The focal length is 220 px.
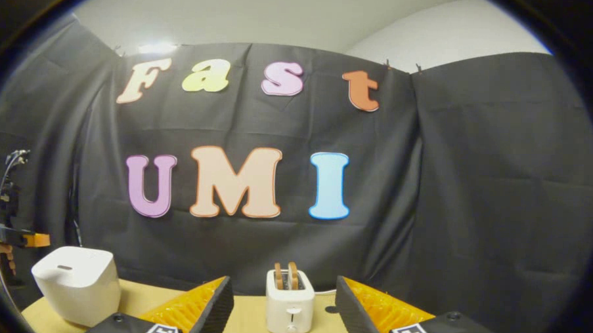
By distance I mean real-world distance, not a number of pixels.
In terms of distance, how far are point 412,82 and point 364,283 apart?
1425mm

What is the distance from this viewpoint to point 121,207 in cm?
63.1

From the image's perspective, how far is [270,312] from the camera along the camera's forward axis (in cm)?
40.8

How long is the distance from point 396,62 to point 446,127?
1.160 meters

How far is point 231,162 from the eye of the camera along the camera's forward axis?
2.678ft

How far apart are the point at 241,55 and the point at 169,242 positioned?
1.064 m

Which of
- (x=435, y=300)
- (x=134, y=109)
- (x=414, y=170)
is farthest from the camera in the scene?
(x=414, y=170)

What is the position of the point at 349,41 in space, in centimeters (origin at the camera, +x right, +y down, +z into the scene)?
(76.5, -208.5, 247.1)

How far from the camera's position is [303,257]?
29.97 inches

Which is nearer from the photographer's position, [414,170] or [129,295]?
[129,295]

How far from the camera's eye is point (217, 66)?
87.6 centimetres

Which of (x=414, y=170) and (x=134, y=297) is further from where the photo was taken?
(x=414, y=170)

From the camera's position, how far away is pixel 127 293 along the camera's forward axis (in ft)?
1.375

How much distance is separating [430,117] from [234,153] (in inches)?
41.32

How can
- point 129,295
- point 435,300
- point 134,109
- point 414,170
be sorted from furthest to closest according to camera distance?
point 414,170 → point 134,109 → point 435,300 → point 129,295

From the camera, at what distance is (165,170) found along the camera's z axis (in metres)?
0.722

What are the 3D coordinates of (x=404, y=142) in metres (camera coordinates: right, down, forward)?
(0.534, -0.150, 0.949)

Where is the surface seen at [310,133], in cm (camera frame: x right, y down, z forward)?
(6.4, -16.7, 92.6)

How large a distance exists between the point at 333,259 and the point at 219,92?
946 millimetres

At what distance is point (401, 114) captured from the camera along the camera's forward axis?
1.062 meters

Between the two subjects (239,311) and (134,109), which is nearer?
(239,311)

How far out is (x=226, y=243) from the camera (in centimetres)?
74.8

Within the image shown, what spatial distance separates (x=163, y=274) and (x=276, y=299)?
1.919 feet
